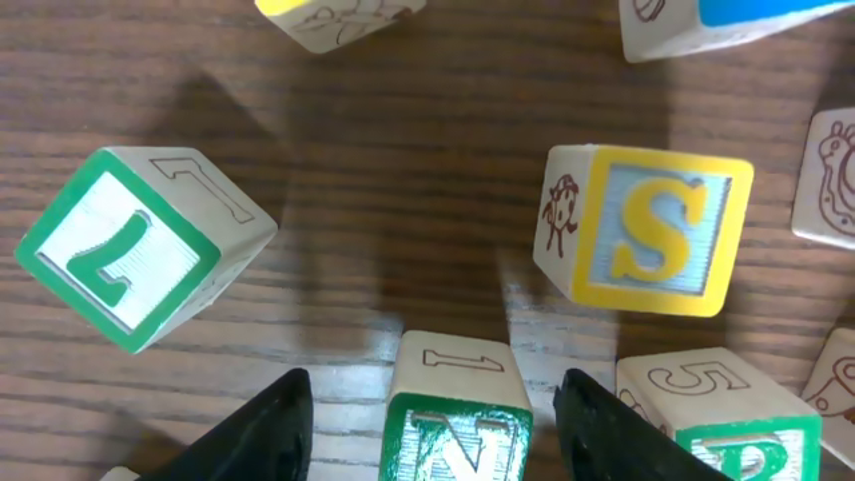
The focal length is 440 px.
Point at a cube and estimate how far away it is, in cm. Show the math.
Location: (458, 416)
Endpoints: (388, 404), (531, 423)
Span in pixels = √((531 − 388)² + (423 − 404)²) = 144 px
Actual span ≈ 2.9 cm
Depth = focal length × actual span ÷ span in pixels = 440 × 2.9 ÷ 144 = 8.9 cm
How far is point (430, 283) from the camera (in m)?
0.113
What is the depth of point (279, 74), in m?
0.103
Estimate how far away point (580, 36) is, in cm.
10.1
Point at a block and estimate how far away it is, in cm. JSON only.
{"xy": [150, 233], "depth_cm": 8.0}
